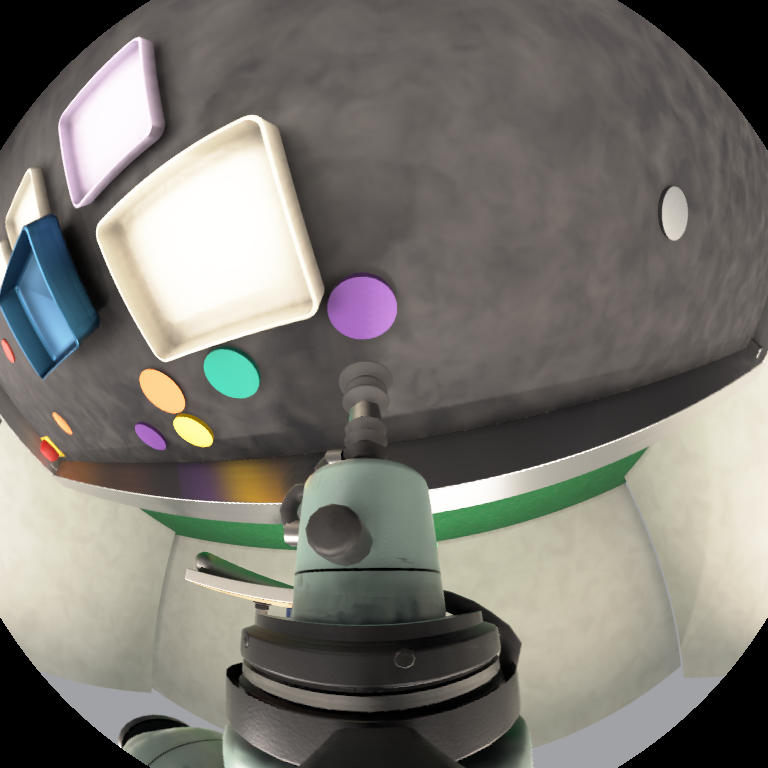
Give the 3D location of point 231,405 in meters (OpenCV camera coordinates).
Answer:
(-0.144, 0.020, 0.227)

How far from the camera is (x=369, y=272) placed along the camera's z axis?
0.158 meters

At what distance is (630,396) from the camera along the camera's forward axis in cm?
23.5

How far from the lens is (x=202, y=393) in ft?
0.709

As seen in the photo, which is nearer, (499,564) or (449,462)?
(449,462)

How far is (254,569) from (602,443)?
15.085 ft

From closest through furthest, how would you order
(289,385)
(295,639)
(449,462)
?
(295,639)
(289,385)
(449,462)

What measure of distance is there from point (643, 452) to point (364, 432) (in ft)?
13.394

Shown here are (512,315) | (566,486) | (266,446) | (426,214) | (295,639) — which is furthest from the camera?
(566,486)

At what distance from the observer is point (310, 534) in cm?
4.5

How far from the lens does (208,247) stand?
0.434ft

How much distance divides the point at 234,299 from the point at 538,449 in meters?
0.285

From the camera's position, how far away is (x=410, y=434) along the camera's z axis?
0.863 feet

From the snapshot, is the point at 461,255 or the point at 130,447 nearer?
the point at 461,255

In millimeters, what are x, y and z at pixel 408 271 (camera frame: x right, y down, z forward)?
(15, -70, 159)

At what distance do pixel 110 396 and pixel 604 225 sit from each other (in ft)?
1.717

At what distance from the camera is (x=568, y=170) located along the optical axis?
4.19 inches

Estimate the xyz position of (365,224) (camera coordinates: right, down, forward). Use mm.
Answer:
(-11, -92, 138)

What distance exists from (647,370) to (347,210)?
0.370 metres

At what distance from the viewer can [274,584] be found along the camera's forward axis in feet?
1.779

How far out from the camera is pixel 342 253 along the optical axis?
14.9cm

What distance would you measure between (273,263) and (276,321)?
38 mm

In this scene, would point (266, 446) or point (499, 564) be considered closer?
point (266, 446)
